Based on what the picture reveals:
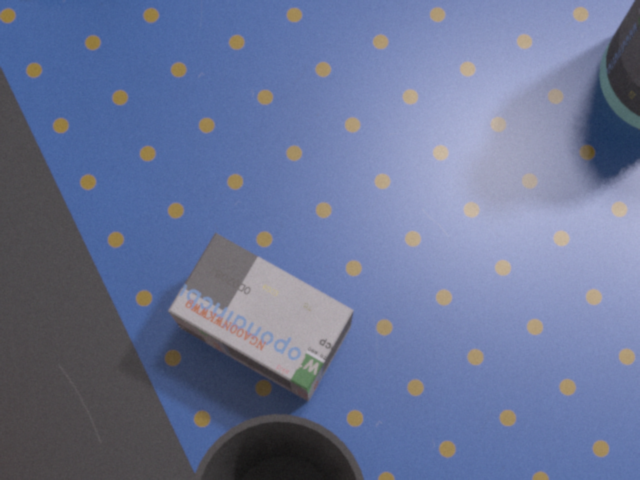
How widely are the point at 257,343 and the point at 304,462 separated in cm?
7.3

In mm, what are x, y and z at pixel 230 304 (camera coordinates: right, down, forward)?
(-39, 28, 577)

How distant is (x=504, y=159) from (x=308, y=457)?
175 millimetres

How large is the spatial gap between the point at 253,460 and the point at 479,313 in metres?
0.129

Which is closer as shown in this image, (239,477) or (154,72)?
(239,477)

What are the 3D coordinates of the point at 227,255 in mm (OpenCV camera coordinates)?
(-41, 7, 582)

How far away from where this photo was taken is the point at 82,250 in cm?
63.8

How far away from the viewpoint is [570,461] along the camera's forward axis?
61.7 cm

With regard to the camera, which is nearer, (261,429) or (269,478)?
(261,429)

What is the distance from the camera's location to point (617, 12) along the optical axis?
66.3cm

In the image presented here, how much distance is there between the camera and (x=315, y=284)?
24.99 inches

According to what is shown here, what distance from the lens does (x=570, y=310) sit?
632 millimetres

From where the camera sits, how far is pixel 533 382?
62.5cm

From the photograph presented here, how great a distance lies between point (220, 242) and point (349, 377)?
0.316 ft

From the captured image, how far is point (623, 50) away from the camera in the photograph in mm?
606

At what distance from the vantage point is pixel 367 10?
664mm

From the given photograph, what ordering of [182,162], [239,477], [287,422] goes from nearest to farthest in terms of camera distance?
[287,422] → [239,477] → [182,162]
